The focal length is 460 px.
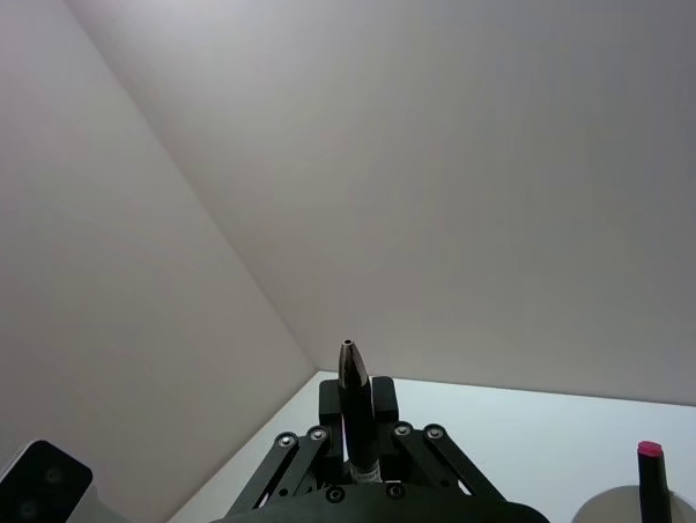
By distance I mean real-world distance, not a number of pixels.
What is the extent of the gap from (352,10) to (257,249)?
0.550 metres

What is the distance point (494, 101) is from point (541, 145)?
0.060 metres

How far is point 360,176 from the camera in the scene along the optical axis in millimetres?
605

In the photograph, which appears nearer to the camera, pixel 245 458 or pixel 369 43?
pixel 369 43

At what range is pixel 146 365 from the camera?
881 mm

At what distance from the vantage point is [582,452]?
520mm

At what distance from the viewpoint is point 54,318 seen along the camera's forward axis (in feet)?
2.629

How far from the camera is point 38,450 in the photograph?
26.2cm

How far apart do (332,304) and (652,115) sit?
613mm

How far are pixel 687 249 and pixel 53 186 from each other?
0.944 metres

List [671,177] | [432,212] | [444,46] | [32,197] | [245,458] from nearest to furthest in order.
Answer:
[671,177], [444,46], [432,212], [32,197], [245,458]

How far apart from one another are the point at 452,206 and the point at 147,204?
2.137 ft

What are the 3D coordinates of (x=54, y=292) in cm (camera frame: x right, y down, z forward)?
(-52.4, 5.5, 80.6)

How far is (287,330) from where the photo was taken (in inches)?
41.90

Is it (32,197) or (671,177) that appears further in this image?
(32,197)

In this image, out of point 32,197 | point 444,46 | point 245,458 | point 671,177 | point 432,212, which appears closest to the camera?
point 671,177

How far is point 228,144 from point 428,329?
0.452 meters

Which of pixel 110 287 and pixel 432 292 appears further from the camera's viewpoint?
pixel 110 287

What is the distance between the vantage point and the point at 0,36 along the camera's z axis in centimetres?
80.1

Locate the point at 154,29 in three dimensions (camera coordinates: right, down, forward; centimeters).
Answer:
(-30.7, -36.8, 71.0)

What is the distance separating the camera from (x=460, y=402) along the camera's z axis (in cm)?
70.8

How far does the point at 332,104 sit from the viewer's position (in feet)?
1.841

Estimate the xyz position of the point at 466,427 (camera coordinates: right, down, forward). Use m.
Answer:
(0.170, 0.239, 0.655)
